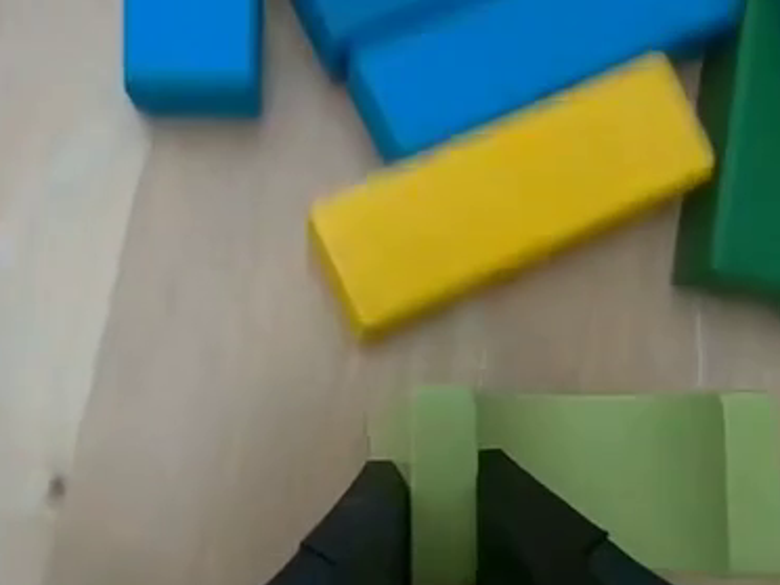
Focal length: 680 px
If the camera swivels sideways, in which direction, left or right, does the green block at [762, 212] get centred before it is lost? right
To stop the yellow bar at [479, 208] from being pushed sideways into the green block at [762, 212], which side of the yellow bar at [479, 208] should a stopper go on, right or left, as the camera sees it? right
